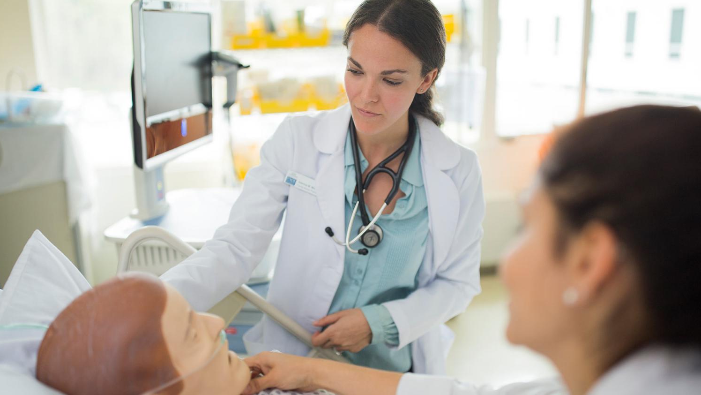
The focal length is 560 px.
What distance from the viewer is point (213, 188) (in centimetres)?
293

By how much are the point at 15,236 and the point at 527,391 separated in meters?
2.21

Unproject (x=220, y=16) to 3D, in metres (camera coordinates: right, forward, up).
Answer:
(-0.71, 3.06, 0.98)

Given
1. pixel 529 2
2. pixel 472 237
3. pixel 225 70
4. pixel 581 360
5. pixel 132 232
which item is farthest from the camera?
pixel 529 2

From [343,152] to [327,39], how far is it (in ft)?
5.71

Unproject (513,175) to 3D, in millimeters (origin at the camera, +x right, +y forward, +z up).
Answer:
(1085, 3785, 145)

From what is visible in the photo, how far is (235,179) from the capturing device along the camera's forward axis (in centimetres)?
297

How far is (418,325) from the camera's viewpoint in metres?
1.42

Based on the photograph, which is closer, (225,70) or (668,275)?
(668,275)

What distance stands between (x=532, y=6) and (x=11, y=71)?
309cm

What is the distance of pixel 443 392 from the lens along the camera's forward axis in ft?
3.59

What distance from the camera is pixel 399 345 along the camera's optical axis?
1428mm

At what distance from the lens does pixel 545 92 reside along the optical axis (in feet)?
12.8

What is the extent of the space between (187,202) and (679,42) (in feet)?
11.2

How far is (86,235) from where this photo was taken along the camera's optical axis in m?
2.72

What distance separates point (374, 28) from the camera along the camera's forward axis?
137 centimetres

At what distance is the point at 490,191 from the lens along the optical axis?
12.3 ft

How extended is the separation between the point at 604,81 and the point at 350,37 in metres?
3.00

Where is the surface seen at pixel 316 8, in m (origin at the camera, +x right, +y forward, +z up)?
(-0.19, 3.23, 1.08)

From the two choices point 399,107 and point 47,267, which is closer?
point 47,267

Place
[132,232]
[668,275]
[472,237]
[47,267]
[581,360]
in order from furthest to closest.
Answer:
[472,237], [132,232], [47,267], [581,360], [668,275]

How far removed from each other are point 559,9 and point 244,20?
2072mm

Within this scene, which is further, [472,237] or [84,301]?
[472,237]
